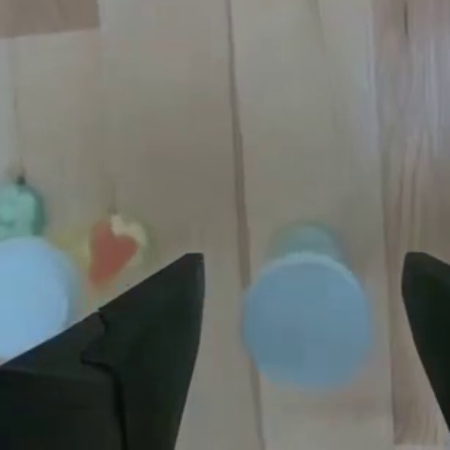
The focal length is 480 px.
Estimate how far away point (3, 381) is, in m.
0.04
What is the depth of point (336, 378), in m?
0.10
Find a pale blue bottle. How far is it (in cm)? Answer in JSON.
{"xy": [305, 321], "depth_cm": 9.6}
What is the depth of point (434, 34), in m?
0.15
